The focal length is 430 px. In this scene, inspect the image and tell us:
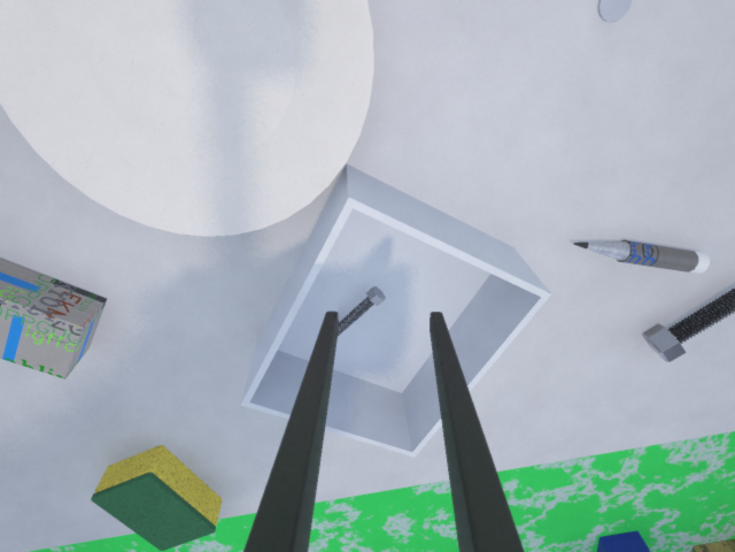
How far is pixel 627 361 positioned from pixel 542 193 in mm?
188

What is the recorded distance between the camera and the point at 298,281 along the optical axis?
0.266 meters

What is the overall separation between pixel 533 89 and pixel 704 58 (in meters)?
0.102

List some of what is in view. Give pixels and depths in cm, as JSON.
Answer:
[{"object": "sponge", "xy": [159, 498], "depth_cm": 37.2}, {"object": "coin", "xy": [613, 9], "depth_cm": 23.8}, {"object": "marker", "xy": [651, 255], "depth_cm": 30.3}, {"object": "plate", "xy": [190, 102], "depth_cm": 24.6}, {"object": "bolt", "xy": [362, 308], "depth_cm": 31.3}, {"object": "bin", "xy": [396, 330], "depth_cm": 33.7}]

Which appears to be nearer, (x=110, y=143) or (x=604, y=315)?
(x=110, y=143)

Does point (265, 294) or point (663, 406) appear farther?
point (663, 406)

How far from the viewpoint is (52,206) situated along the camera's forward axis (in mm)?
274

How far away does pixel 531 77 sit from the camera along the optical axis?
25.4cm

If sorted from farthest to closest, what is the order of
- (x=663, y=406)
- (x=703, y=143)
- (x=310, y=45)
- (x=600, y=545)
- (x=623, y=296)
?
(x=600, y=545) > (x=663, y=406) > (x=623, y=296) > (x=703, y=143) > (x=310, y=45)

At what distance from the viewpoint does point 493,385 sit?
1.242 feet

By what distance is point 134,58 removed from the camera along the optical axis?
9.17 inches

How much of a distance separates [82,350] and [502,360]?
32.4 centimetres

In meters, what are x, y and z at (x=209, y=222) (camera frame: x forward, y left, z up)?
(0.265, 0.097, 0.033)

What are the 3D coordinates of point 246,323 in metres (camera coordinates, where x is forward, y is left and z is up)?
(0.329, 0.092, -0.036)

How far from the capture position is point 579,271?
0.325 metres

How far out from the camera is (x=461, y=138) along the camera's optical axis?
0.270 metres

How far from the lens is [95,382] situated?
34.8 centimetres

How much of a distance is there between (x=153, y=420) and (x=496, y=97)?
0.368 metres
